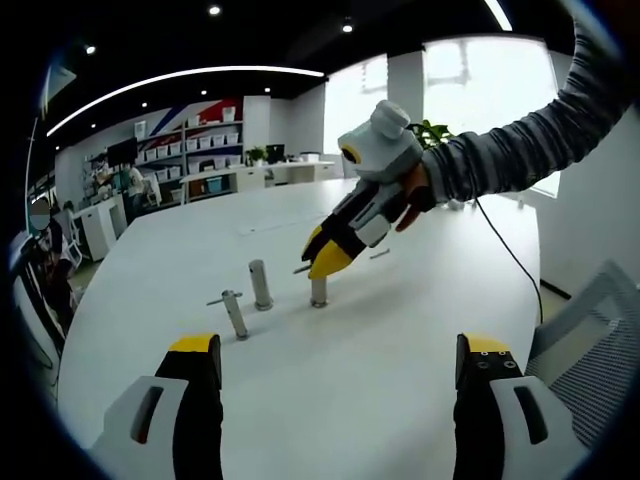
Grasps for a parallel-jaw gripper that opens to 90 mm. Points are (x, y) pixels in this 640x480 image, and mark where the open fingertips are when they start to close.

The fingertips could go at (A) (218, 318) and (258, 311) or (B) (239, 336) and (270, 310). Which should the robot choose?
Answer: A

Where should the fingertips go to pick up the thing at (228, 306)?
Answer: [[220, 308], [254, 321]]

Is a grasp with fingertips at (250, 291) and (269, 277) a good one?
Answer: Yes

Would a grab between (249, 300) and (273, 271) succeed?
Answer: Yes

